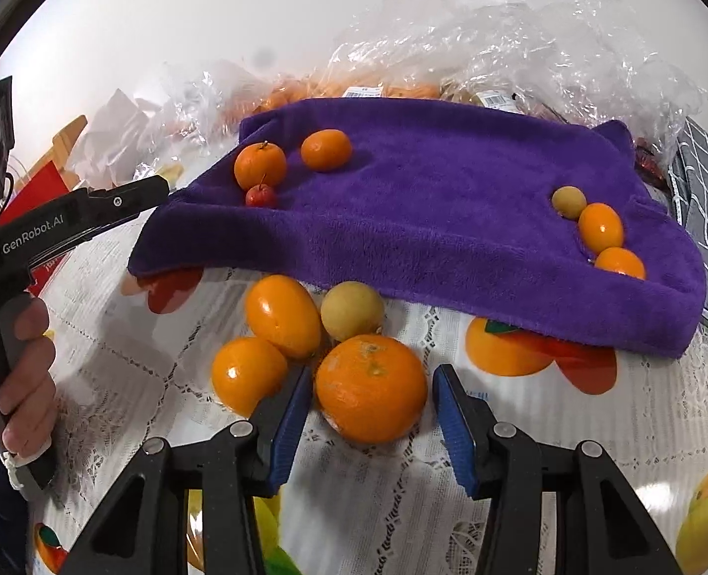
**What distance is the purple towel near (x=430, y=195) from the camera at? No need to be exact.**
Close to 20 centimeters.

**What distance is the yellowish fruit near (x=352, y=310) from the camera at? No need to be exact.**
Close to 13 centimeters.

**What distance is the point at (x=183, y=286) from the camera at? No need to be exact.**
Close to 18 centimeters.

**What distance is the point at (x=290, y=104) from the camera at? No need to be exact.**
Close to 28 centimeters.

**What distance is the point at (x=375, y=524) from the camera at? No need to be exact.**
Close to 9 centimeters.

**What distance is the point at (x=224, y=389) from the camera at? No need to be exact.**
Close to 11 centimeters.

